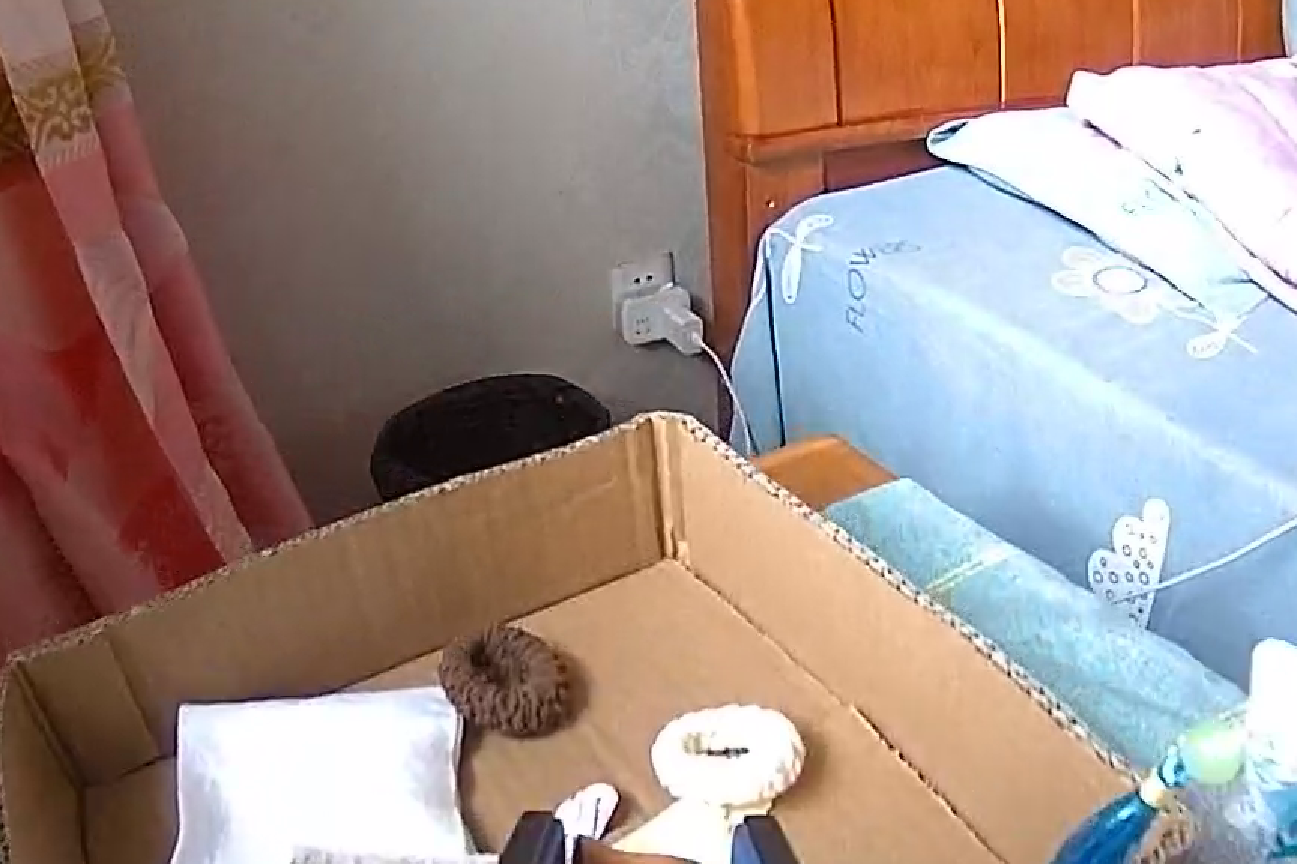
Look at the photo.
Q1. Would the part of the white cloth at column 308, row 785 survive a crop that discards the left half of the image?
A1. No.

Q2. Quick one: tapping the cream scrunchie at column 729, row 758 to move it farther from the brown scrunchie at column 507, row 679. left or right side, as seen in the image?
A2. Left.

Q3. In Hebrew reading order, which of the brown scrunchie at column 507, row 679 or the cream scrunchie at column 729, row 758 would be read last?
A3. The brown scrunchie.

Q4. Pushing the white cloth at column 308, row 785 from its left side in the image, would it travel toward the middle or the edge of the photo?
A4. The middle.

